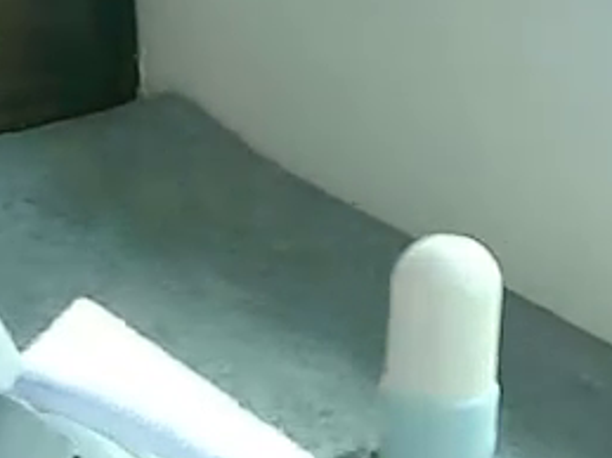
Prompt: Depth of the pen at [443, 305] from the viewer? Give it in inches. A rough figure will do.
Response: about 5 in

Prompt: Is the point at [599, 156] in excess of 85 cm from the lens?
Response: nope

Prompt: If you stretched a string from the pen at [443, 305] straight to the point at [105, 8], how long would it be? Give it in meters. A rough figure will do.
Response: about 0.69 m

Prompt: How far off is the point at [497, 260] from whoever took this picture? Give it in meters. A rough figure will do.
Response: about 0.60 m

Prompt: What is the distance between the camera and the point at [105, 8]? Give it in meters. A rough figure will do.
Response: about 0.78 m

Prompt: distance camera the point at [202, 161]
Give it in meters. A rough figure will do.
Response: about 0.73 m

